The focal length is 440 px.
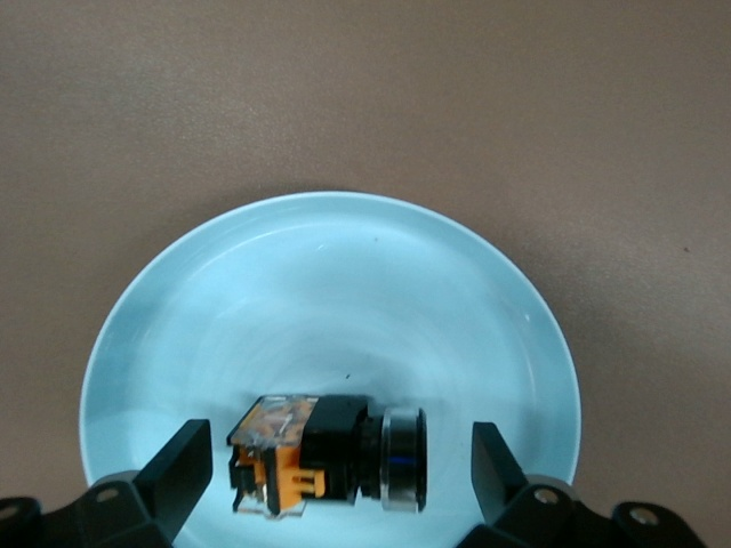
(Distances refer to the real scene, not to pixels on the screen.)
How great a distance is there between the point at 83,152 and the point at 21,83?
3.0 centimetres

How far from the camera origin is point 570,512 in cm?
10.0

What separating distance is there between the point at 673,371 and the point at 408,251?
128 millimetres

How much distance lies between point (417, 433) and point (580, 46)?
153 mm

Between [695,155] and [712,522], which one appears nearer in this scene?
[695,155]

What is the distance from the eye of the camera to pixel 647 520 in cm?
9.4

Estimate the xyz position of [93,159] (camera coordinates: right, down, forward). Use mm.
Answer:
(-102, -44, 162)

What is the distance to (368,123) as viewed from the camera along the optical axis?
164 millimetres

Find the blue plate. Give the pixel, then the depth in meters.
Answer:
[331,285], 0.168 meters

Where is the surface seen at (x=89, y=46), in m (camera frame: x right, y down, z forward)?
(-0.099, -0.082, 0.155)

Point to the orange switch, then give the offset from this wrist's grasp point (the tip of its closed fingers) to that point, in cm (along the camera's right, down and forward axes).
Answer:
(327, 453), offset (-0.4, -0.4, -1.7)

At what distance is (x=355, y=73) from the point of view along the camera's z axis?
0.161 meters

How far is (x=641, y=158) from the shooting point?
17.1cm

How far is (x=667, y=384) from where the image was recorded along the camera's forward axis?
0.188m

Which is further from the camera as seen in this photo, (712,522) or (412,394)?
(712,522)

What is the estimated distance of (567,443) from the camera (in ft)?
0.555

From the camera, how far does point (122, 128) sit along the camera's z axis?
6.32 inches

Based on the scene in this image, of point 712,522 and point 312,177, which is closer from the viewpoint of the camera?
point 312,177

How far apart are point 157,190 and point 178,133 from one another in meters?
0.023
